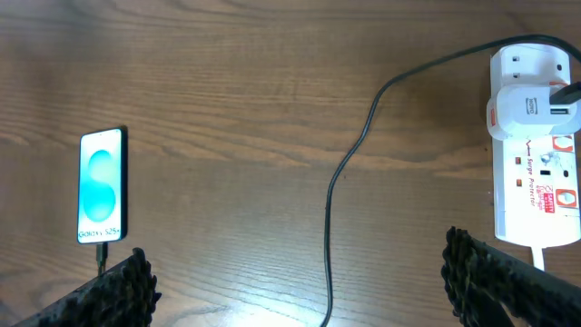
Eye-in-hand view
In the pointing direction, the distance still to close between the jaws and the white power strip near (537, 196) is 169 mm.
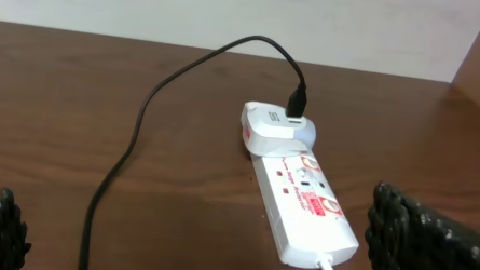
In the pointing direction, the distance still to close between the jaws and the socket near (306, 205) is 165 mm.
